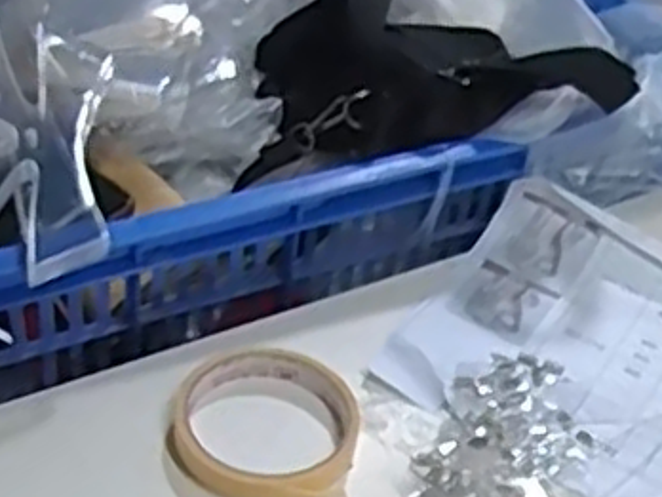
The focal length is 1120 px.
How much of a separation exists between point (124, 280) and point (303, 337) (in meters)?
0.101

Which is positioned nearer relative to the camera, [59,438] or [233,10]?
[59,438]

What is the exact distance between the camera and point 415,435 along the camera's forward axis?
56.2 centimetres

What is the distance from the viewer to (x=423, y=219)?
0.676 metres

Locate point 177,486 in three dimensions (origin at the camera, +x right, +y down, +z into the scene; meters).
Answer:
(-0.070, 0.109, 0.517)

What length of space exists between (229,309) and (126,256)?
0.099 meters

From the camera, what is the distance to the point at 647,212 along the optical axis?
70.7 centimetres

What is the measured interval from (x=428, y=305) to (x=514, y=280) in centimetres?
6.1

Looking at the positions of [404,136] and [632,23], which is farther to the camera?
[632,23]

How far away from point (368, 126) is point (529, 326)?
5.92 inches

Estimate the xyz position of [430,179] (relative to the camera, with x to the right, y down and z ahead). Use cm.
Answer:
(5.8, -3.9, 64.7)

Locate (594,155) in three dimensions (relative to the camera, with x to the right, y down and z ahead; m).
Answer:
(0.162, -0.057, 0.690)

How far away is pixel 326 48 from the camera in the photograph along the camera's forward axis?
0.682 m

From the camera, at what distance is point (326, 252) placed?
66.5 cm

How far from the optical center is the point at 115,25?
2.288 ft

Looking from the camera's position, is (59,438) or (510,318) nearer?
(59,438)

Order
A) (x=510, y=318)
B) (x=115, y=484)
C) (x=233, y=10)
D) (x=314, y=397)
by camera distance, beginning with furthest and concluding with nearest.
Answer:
(x=233, y=10) → (x=510, y=318) → (x=314, y=397) → (x=115, y=484)

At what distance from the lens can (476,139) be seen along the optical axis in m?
0.653

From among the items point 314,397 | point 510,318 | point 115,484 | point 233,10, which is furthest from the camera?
point 233,10

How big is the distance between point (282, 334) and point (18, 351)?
14.1 centimetres

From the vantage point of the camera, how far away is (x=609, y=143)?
2.252 ft

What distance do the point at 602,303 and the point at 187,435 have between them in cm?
26.0

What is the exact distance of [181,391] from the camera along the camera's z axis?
554mm
